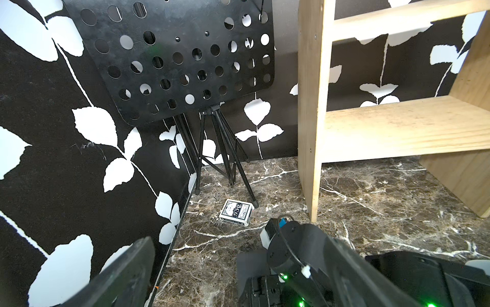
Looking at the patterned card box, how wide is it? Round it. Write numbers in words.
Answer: Nine centimetres.
